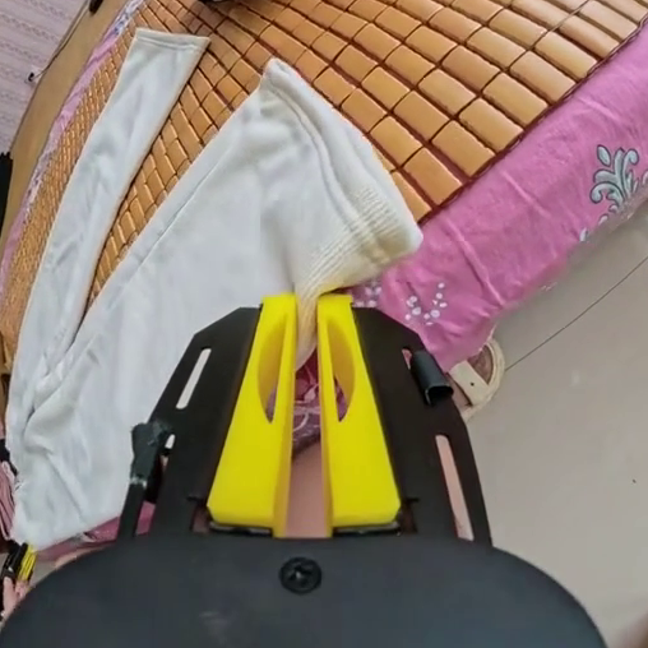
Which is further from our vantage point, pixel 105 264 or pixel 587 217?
pixel 105 264

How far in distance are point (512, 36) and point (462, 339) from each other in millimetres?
234

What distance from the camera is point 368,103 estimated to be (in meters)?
0.255

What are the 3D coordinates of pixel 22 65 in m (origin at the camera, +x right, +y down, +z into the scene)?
(-1.592, -1.337, 1.154)

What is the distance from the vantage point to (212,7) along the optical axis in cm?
39.6

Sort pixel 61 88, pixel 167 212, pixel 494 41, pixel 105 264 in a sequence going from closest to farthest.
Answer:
1. pixel 494 41
2. pixel 167 212
3. pixel 105 264
4. pixel 61 88

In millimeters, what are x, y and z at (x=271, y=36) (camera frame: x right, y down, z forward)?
(-55, -318, 317)

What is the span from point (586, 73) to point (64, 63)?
1668mm

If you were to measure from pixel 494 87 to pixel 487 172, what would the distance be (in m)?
0.065

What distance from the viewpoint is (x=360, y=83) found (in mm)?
259

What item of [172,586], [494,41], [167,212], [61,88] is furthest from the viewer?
[61,88]

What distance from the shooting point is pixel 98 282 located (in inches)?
19.21

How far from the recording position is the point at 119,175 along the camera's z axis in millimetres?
466

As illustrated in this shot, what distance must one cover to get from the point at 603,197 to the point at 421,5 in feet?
0.707

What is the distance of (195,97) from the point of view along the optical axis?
0.386 m

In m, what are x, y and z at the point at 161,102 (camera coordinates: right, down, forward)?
(-0.232, -0.314, 0.420)

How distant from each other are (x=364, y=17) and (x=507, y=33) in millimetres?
137

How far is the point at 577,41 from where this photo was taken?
0.164 m

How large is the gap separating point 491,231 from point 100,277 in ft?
1.735

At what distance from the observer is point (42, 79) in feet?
3.847

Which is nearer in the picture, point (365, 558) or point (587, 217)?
point (365, 558)

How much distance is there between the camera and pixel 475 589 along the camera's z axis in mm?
44
